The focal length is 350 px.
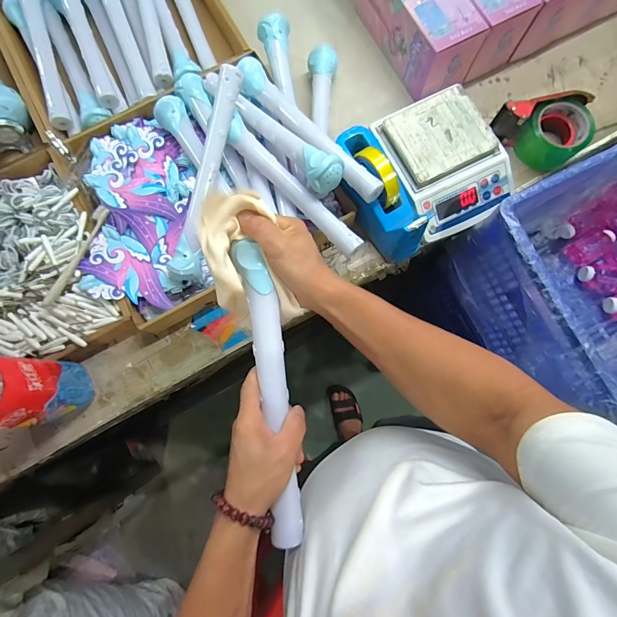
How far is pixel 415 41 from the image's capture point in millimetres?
570

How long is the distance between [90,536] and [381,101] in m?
1.204

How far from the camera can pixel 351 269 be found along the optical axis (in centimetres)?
59.4

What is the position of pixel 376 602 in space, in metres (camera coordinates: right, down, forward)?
(0.047, 0.202, 0.241)

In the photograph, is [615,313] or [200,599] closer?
[200,599]

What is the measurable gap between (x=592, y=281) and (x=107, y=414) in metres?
0.977

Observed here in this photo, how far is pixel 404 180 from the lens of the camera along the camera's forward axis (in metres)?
0.563

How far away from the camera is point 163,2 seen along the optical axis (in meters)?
0.667

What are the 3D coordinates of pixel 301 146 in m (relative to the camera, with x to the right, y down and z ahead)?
(-0.009, -0.229, 0.495)

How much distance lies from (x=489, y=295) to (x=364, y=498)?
1.562 ft

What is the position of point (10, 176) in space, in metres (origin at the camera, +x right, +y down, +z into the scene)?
(-0.521, -0.232, 0.612)

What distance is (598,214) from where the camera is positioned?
741 millimetres

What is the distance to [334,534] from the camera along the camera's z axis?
31.0 cm

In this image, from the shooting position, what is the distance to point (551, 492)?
222 mm

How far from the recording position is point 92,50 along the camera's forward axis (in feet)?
2.041

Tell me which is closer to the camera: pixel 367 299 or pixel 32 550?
pixel 367 299

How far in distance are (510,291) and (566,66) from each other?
453 millimetres

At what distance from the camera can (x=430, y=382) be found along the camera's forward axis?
0.326 metres

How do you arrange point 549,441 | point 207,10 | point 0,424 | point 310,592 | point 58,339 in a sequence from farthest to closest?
1. point 207,10
2. point 58,339
3. point 0,424
4. point 310,592
5. point 549,441

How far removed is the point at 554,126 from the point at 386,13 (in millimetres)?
352

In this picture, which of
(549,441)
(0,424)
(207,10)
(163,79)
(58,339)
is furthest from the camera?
(207,10)

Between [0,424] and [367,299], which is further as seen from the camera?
[0,424]

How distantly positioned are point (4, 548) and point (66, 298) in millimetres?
496
